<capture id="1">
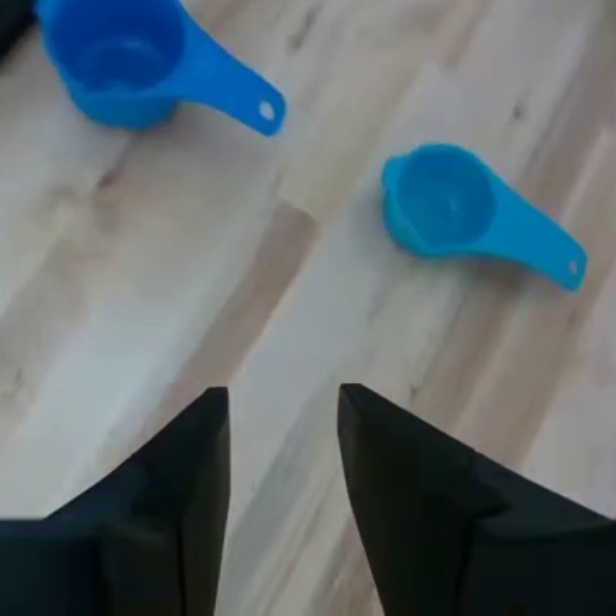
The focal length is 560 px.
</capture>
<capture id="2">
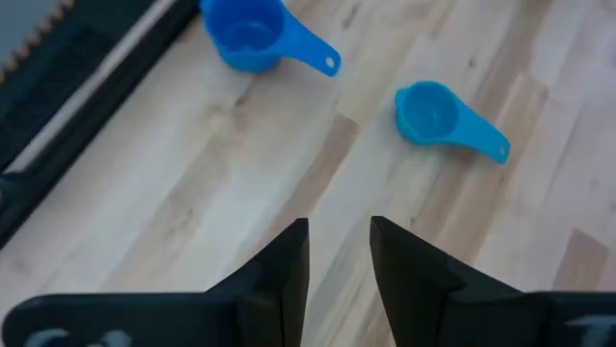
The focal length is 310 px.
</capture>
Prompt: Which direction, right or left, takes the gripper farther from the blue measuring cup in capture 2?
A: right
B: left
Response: B

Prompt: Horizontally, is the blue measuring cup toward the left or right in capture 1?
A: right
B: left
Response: A

